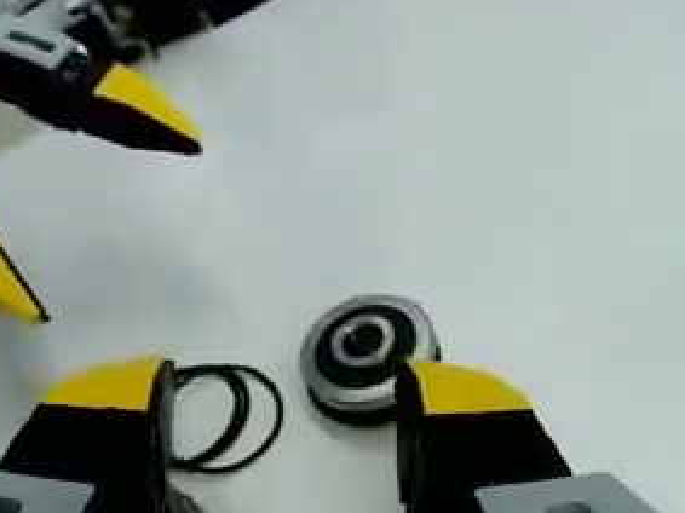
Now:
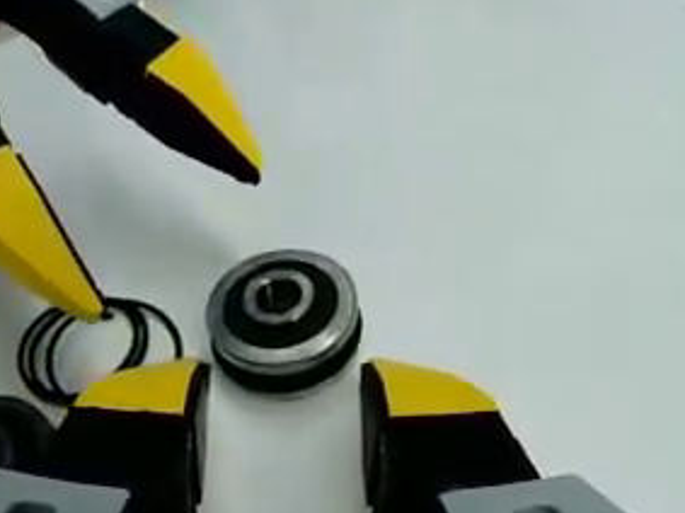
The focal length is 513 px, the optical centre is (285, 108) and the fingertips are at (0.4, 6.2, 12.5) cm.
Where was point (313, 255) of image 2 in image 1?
[387, 297]
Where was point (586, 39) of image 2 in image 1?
[597, 29]
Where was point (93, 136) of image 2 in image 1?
[152, 209]
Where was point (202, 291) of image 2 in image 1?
[293, 346]
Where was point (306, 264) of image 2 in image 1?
[382, 307]
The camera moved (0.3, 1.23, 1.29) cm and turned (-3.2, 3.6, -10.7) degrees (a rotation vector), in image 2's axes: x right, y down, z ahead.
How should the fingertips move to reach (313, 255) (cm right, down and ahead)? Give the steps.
Match in image 1: (387, 297)
Lens distortion: too large to triangulate
Estimated depth ≈ 14.1 cm
Right of the camera = (x − centre x) × depth ÷ focal length = (313 − 285) × 14.1 ÷ 513 = 0.8 cm
Down from the camera = (y − centre y) × depth ÷ focal length = (255 − 108) × 14.1 ÷ 513 = 4.0 cm
From the fingertips = (right, down, depth) − fingertips = (0.8, 4.0, 14.1) − (0.4, 6.2, 12.5) = (0.4, -2.2, 1.6) cm
Between the fingers? no
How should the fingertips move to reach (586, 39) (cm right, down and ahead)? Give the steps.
Match in image 1: (597, 29)
Lens distortion: too large to triangulate
Estimated depth ≈ 28.0 cm
Right of the camera ≈ 18.9 cm
Down from the camera ≈ -4.3 cm
From the fingertips = (right, down, depth) − fingertips = (18.9, -4.3, 28.0) − (0.4, 6.2, 12.5) = (18.5, -10.5, 15.5) cm
Between the fingers? no
